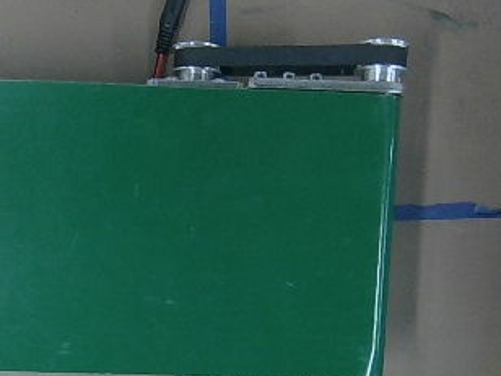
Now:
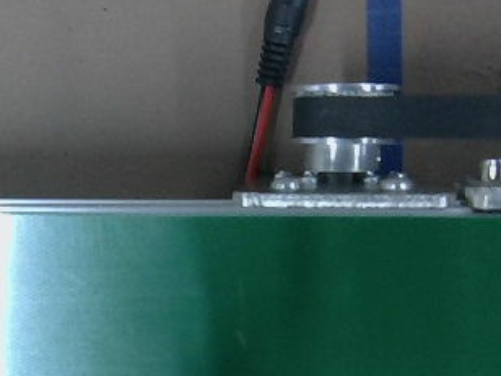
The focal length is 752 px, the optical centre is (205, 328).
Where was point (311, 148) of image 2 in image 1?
[182, 72]
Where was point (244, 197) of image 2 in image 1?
[153, 80]
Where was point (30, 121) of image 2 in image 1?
[32, 66]
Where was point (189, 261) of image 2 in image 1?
[127, 109]
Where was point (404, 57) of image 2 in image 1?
[228, 44]
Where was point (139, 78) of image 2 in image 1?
[93, 47]
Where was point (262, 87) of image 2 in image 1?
[158, 53]
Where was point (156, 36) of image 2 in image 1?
[103, 26]
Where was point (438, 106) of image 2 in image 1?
[237, 50]
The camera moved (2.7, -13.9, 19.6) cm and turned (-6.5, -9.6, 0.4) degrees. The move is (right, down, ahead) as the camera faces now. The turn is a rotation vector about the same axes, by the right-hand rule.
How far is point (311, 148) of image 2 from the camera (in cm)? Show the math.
In image 1: (182, 72)
Lens distortion: small
With the camera's turn undone = (182, 72) rotated by (6.5, 9.6, -0.4) degrees = (308, -31)
Shift in y = -31 - 148 = -179 px
Pixels from centre = -31 - 328 = -359 px
Depth = (focal length × move down - pixels from centre × move ahead) / shift = (752 × (-13.9) - (-359) × 19.6) / (-179) = (-10452.8 - (-7036.4)) / (-179) = -3416.4 / (-179) = 19.1 cm
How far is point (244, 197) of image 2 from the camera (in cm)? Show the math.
In image 1: (153, 80)
Lens distortion: small
With the camera's turn undone = (153, 80) rotated by (6.5, 9.6, -0.4) degrees = (278, -20)
Shift in y = -20 - 197 = -217 px
Pixels from centre = -20 - 328 = -348 px
Depth = (focal length × move down - pixels from centre × move ahead) / shift = (752 × (-13.9) - (-348) × 19.6) / (-217) = (-10452.8 - (-6820.8)) / (-217) = -3632 / (-217) = 16.7 cm
